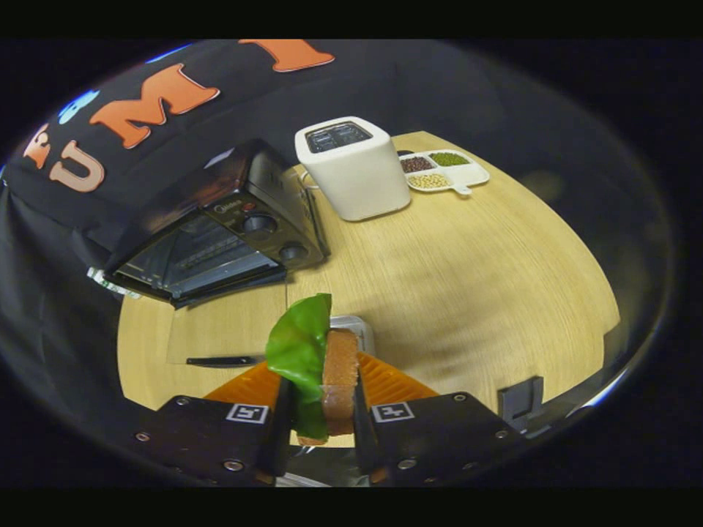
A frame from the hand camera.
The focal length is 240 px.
Tell me the distance from the camera to the toaster near column 352, row 167. (Unit: inches) Tell me briefly.
Answer: Estimated at 11.4 inches.
Depth estimate for the table near column 469, row 277, please. (Unit: inches) Answer in a sentence.
Answer: The depth is 11.6 inches.
What's the z-distance of the sandwich near column 321, row 366 from the camera (inches)? Tell me briefly.
Answer: Somewhere near 4.2 inches.
Say which is more distant from the camera: pixel column 257, row 324 or pixel column 117, row 289. Tell me briefly.
Answer: Pixel column 117, row 289, I'd say.
Q: distance between the toaster near column 352, row 167 and pixel column 257, row 324 (inches)? Tell me briefly.
Answer: About 11.7 inches, straight-line.
Hey, which is nearer the camera, pixel column 332, row 243 or pixel column 288, row 121? Answer in a sentence.
Answer: It's pixel column 332, row 243.
Am I right that pixel column 139, row 374 is closer to the camera than pixel column 189, row 212, or not?
Answer: No
